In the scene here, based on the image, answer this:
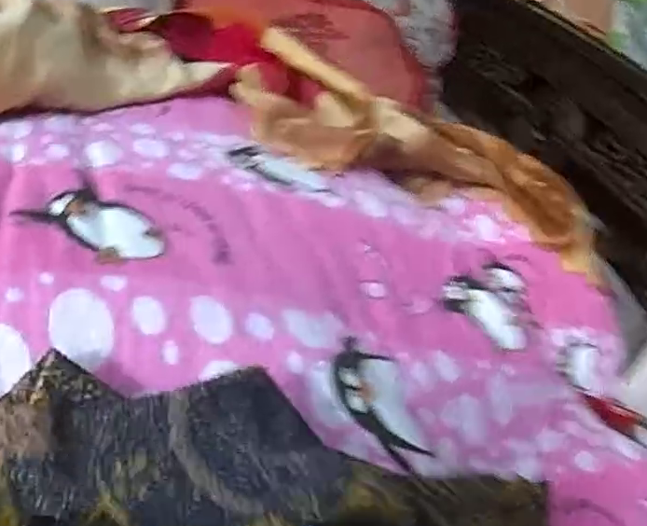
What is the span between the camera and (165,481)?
11.9 cm

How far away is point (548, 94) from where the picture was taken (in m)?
1.053

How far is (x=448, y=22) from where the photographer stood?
102.5 centimetres

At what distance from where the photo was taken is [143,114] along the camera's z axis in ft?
0.931

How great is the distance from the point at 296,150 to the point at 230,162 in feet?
0.199

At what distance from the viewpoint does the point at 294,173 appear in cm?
27.7

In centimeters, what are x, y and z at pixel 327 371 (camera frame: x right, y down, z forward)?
(0.2, 3.4, 17.7)

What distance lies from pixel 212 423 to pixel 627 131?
1027mm

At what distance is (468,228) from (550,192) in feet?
0.294

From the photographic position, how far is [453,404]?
22.8 centimetres

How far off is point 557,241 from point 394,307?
0.295 metres

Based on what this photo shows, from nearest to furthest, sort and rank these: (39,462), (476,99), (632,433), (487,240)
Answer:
(39,462), (632,433), (487,240), (476,99)

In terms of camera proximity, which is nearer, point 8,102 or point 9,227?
point 9,227

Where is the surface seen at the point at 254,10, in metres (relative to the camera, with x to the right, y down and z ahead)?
(-0.074, -0.344, 0.720)

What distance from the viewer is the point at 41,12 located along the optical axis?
0.808 feet

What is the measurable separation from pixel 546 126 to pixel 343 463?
3.540ft

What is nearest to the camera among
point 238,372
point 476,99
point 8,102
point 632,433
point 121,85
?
point 238,372

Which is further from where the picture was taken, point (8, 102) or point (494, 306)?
point (494, 306)

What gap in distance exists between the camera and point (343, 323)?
206 mm

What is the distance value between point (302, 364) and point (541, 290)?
35.1 cm

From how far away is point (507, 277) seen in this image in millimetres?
461

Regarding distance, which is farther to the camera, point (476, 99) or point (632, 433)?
point (476, 99)

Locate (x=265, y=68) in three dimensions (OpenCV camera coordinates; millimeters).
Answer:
(-32, -129, 362)
